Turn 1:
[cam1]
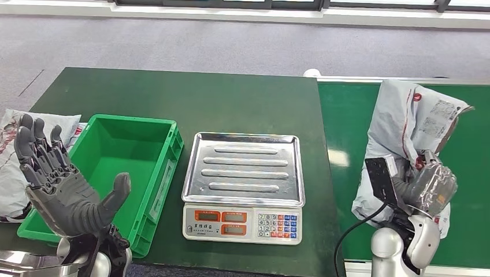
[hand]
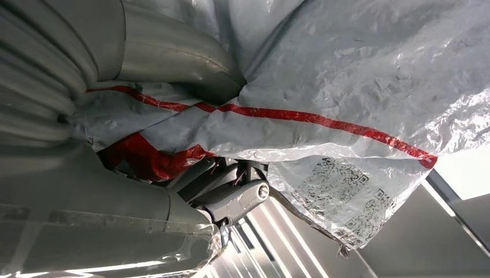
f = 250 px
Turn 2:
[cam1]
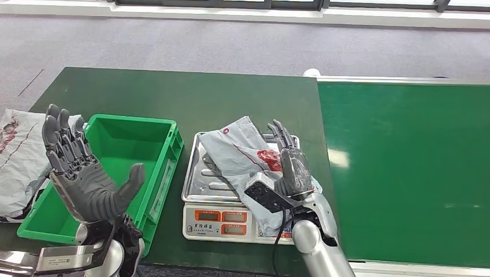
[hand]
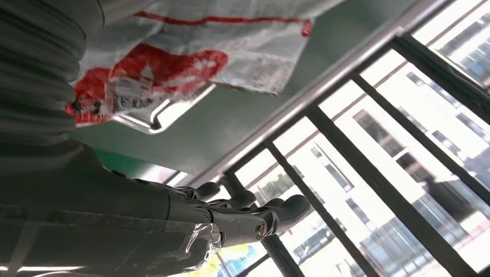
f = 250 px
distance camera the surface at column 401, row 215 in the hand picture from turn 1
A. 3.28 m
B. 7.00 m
A
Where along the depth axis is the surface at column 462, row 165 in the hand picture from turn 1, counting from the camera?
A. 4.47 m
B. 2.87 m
B
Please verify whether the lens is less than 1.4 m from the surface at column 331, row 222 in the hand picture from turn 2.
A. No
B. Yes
A
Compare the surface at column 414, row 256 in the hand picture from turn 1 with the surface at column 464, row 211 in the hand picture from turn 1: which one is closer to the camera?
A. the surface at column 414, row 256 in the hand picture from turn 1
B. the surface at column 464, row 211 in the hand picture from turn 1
B
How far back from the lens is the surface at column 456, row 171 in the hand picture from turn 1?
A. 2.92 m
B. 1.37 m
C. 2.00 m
A
